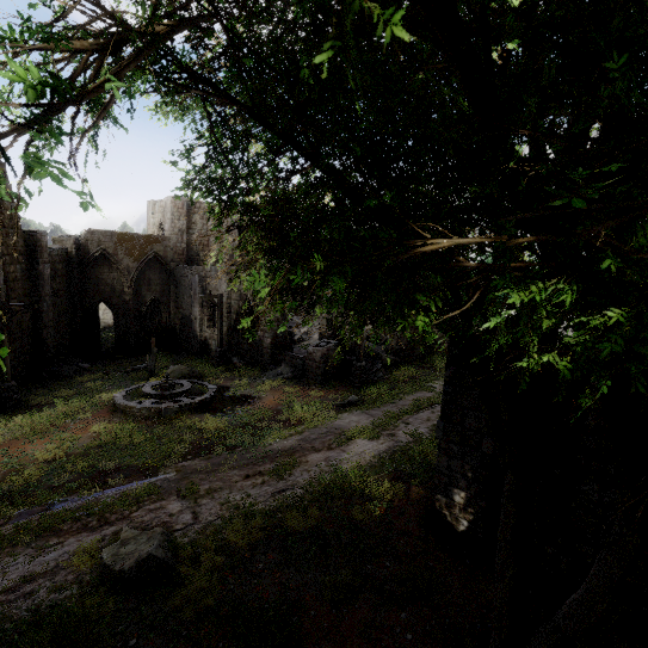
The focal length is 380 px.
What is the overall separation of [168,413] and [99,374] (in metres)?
10.3

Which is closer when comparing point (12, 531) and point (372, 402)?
point (12, 531)

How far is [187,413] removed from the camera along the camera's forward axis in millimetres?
15967

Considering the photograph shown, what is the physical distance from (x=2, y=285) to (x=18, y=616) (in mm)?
18459

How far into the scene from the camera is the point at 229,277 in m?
27.2

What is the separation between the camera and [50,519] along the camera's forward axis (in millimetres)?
9310

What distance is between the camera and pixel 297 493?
10.4 meters

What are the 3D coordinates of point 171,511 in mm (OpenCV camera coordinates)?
(-3803, 4684, 9705)

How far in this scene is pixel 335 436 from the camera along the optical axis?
45.4ft

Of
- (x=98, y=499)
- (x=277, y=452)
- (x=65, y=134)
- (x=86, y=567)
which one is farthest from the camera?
(x=277, y=452)

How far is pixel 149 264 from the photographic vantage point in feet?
109

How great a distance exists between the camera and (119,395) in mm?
16821

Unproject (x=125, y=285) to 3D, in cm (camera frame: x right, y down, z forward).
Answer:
(-1606, -309, 3171)

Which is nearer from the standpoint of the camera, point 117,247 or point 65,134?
point 65,134

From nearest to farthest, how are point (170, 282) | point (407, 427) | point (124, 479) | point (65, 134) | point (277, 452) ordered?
point (65, 134) < point (124, 479) < point (277, 452) < point (407, 427) < point (170, 282)

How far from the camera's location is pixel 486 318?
12.8 ft

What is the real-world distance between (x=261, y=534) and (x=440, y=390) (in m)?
12.9

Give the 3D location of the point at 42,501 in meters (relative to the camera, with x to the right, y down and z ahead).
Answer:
(-7.15, 4.53, 10.01)

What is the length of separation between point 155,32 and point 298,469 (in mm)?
11514

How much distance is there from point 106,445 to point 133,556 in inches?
239

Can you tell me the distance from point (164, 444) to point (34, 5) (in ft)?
43.6

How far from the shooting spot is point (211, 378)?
72.0 ft

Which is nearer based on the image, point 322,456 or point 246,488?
point 246,488
